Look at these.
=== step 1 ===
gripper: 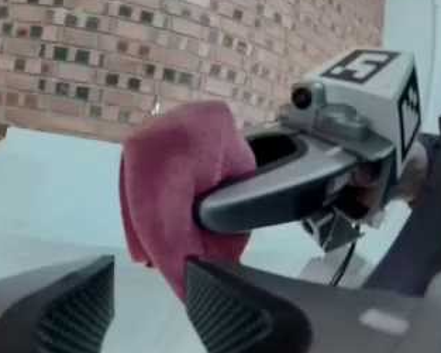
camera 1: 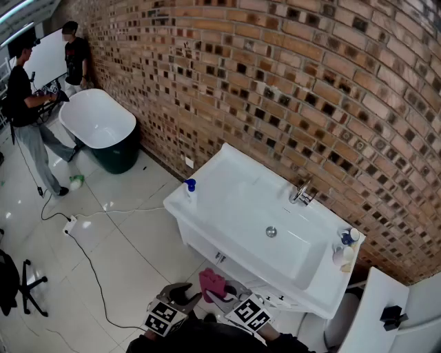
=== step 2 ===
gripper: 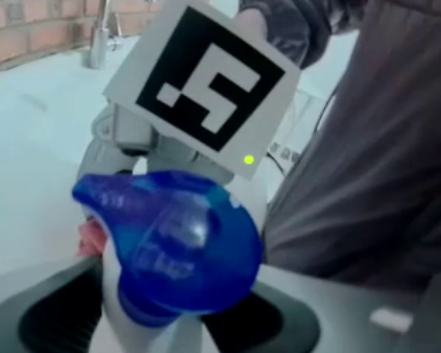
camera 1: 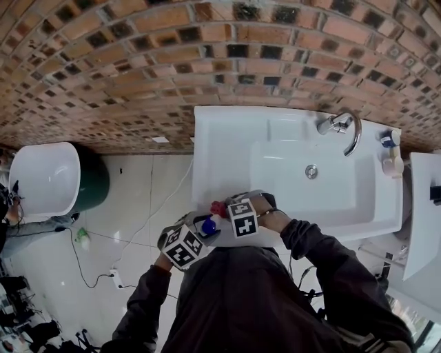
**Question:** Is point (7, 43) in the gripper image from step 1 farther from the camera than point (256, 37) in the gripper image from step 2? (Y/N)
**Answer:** Y

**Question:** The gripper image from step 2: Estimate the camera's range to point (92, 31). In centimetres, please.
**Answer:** 36.9 cm

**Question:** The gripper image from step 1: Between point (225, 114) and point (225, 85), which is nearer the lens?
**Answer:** Point (225, 114)

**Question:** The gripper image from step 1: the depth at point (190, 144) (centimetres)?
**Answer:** 10.5 cm

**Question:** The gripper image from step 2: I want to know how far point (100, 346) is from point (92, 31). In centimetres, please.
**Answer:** 57.8 cm

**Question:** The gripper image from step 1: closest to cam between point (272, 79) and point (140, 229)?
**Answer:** Point (140, 229)

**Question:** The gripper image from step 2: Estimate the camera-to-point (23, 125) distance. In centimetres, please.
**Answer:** 23.2 cm

